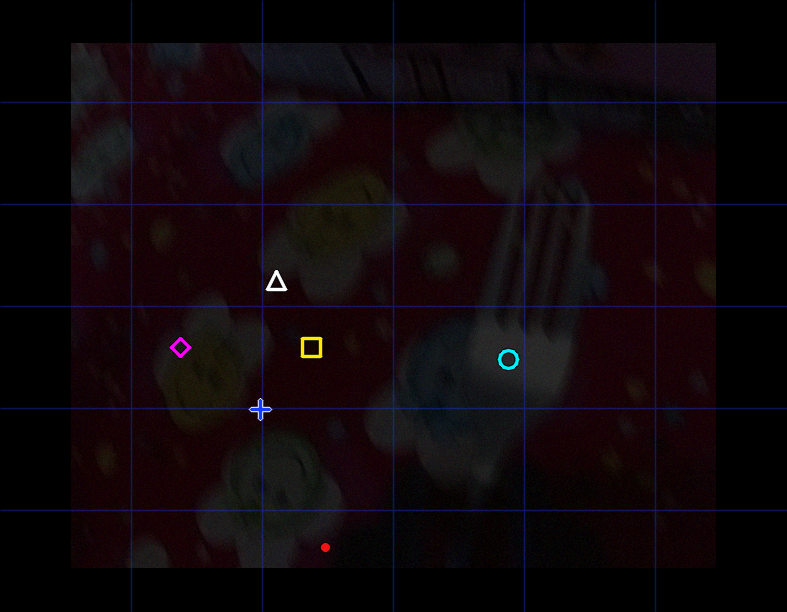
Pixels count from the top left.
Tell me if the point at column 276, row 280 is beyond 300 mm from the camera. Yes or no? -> No.
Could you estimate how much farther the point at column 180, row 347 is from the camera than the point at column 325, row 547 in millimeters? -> 33
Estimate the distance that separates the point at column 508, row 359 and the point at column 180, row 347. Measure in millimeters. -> 97
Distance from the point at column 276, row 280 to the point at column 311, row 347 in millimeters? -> 23
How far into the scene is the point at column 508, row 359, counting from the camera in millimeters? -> 128
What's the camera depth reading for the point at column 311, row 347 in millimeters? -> 147
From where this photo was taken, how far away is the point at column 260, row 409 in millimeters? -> 147
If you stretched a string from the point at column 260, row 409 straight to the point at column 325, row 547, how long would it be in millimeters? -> 40
